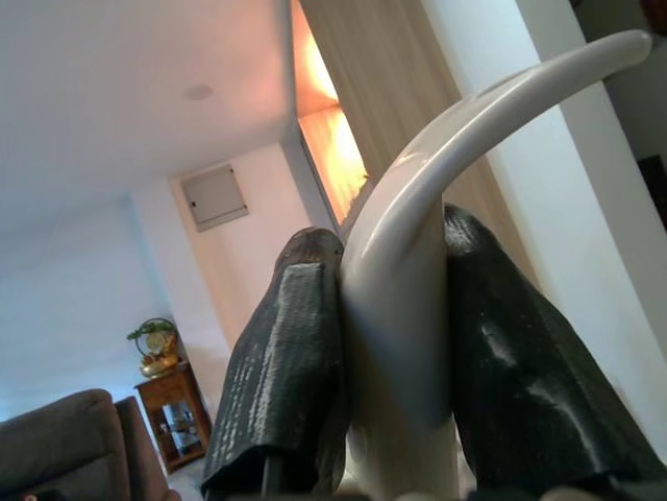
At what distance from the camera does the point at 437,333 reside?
68mm

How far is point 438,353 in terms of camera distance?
0.225 feet

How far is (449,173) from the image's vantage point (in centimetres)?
6.2

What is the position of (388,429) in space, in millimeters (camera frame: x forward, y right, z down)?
(73, 10, 33)

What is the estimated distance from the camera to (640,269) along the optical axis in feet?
3.464

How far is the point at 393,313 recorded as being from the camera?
66 millimetres

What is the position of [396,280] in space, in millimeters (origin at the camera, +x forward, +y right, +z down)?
(64, 10, 6)

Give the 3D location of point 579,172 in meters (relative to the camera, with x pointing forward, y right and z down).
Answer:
(1.095, 0.642, -0.181)

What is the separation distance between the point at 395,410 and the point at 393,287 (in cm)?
2.3

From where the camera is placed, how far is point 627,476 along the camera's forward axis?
0.076 m

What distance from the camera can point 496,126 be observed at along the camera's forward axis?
0.061 m

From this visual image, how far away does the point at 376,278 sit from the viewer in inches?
2.55

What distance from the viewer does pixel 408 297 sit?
2.57 inches
